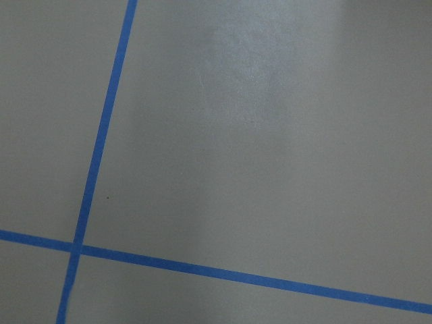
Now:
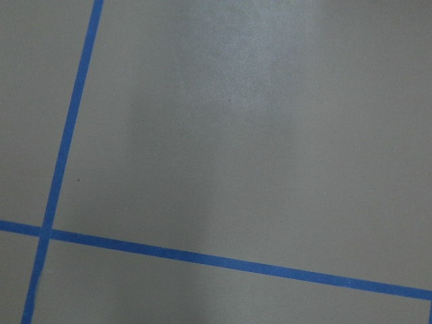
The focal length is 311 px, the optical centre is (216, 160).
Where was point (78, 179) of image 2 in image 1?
[108, 197]
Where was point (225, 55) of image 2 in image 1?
[248, 78]
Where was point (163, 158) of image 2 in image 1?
[189, 177]
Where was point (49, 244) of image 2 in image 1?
[80, 260]
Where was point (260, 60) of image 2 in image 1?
[282, 83]
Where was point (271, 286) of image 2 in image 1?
[292, 301]
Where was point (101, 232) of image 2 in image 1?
[129, 248]
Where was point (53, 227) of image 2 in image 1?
[84, 242]
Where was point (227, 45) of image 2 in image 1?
[250, 68]
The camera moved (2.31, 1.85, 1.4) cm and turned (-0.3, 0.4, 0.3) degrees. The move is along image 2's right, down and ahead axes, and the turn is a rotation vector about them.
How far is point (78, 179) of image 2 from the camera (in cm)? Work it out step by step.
Same point in image 1: (108, 197)
Lens distortion: small
Corrected for the turn = (108, 197) rotated by (0.3, -0.4, -0.3) degrees = (106, 196)
Shift in x = 106 − 78 = 28 px
Pixels from centre = 106 − 216 = -110 px
Depth = (focal length × move right − pixels from centre × move ahead) ÷ shift = (311 × 2.31 − (-110) × 1.4) ÷ 28 = (718.41 − (-154)) ÷ 28 = 872.41 ÷ 28 = 31.2 cm
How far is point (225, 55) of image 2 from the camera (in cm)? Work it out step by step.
Same point in image 1: (248, 78)
Lens distortion: small
Corrected for the turn = (248, 78) rotated by (0.3, -0.4, -0.3) degrees = (245, 76)
Shift in y = 76 − 55 = 21 px
Pixels from centre = 76 − 160 = -84 px
Depth = (focal length × move down − pixels from centre × move ahead) ÷ shift = (311 × 1.85 − (-84) × 1.4) ÷ 21 = (575.35 − (-117.6)) ÷ 21 = 692.95 ÷ 21 = 33.0 cm
